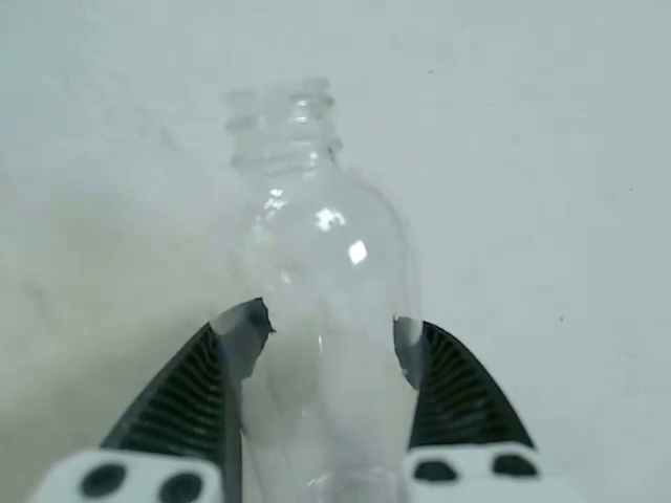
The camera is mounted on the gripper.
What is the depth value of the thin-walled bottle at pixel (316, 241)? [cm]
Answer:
15
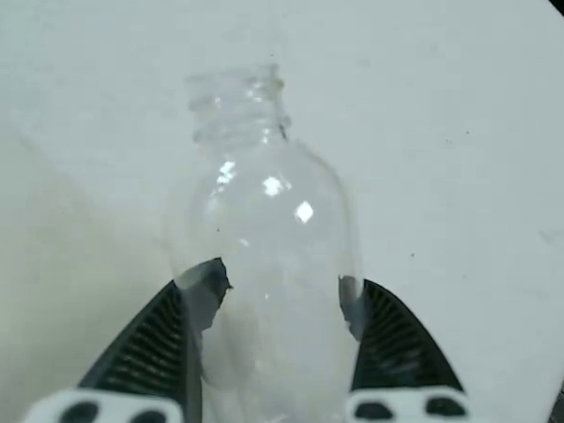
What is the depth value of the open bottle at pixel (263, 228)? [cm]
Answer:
15
